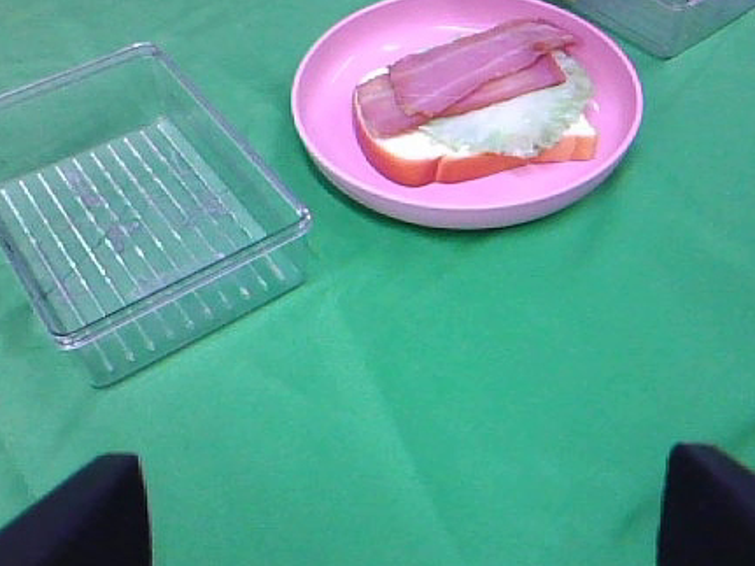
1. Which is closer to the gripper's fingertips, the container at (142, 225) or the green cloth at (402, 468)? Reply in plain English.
Closest is the green cloth.
